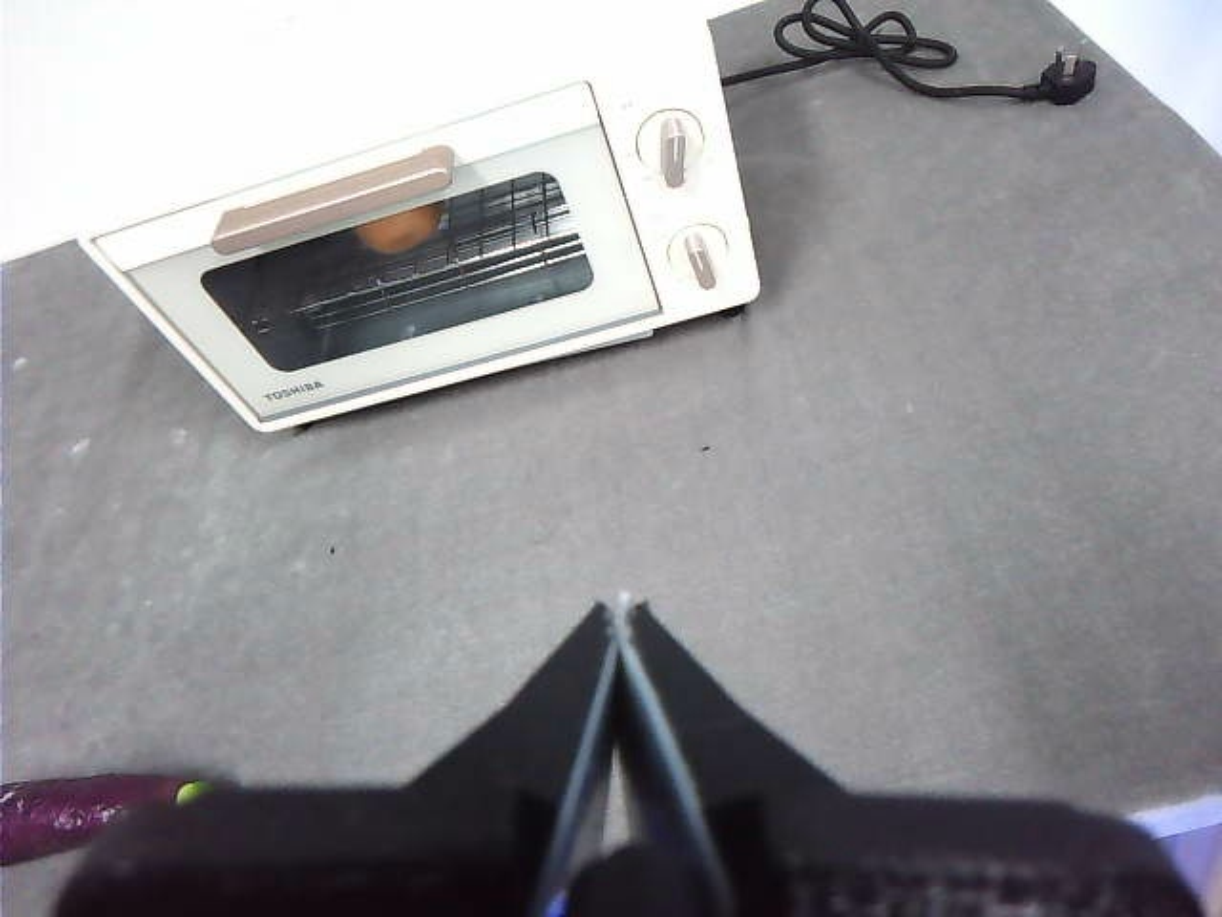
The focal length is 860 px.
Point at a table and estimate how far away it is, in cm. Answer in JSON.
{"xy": [917, 478], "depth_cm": 47.5}
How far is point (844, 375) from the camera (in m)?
0.534
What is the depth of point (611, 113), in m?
0.447
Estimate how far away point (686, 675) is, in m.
0.104
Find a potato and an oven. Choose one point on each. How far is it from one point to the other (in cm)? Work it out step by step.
Potato: at (396, 232), depth ≈ 49.7 cm
Oven: at (440, 335), depth ≈ 55.7 cm
Difference in the image plane ≈ 5.2 cm
Depth difference = 55.7 - 49.7 = 6.0 cm
Total distance = sqrt(difference in the image plane^2 + depth difference^2) = sqrt(5.2^2 + 6.0^2) = 7.9 cm
